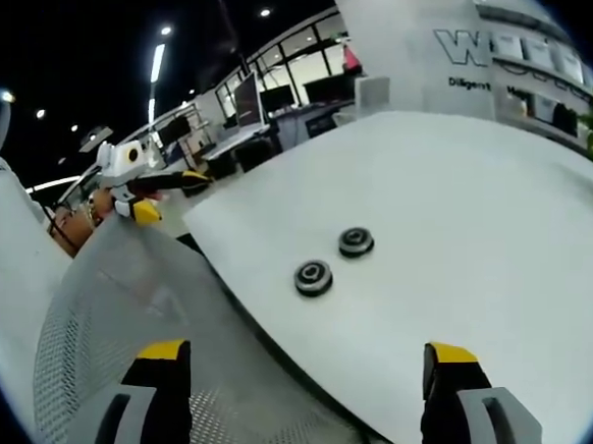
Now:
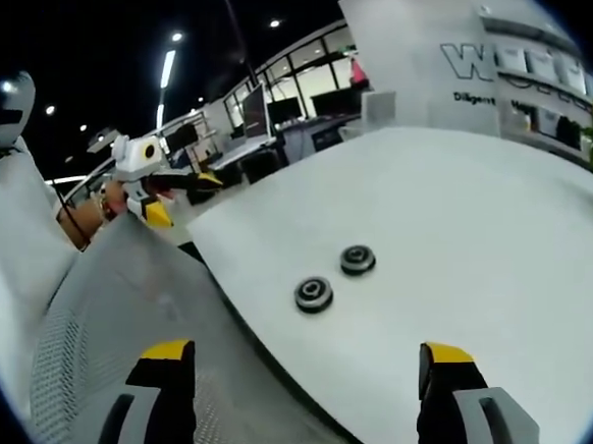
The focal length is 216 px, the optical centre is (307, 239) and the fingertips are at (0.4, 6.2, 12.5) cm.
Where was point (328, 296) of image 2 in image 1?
[328, 280]
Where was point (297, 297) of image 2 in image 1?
[296, 281]
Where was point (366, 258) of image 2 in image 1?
[364, 240]
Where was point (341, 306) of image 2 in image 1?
[341, 289]
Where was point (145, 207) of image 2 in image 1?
[133, 206]
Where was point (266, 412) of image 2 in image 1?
[270, 399]
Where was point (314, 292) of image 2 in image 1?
[313, 276]
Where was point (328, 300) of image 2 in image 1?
[327, 283]
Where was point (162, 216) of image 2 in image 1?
[151, 212]
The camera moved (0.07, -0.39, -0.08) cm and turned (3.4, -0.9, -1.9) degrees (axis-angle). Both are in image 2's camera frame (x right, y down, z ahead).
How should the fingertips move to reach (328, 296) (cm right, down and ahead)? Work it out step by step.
Same point in image 1: (328, 280)
Lens distortion: small
Corrected for the turn = (328, 280) rotated by (-3.4, 0.9, 1.9) degrees = (330, 294)
Shift in x = 330 - 328 = 2 px, too small to triangulate
Depth ≈ 22.1 cm
Right of the camera ≈ 2.2 cm
Down from the camera ≈ 6.1 cm
Offset = (right, down, depth) - fingertips = (2.2, 6.1, 22.1) - (0.4, 6.2, 12.5) = (1.8, -0.1, 9.6) cm
Between the fingers? no
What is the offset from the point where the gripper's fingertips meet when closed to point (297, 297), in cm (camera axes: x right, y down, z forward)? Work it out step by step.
Same point in image 1: (296, 281)
Lens distortion: small
Corrected for the turn = (296, 281) rotated by (-3.4, 0.9, 1.9) degrees = (298, 294)
Shift in y = 294 - 297 = -3 px, too small to triangulate
Depth ≈ 23.2 cm
Right of the camera ≈ -1.2 cm
Down from the camera ≈ 6.5 cm
Offset = (right, down, depth) - fingertips = (-1.2, 6.5, 23.2) - (0.4, 6.2, 12.5) = (-1.6, 0.3, 10.7) cm
Between the fingers? no
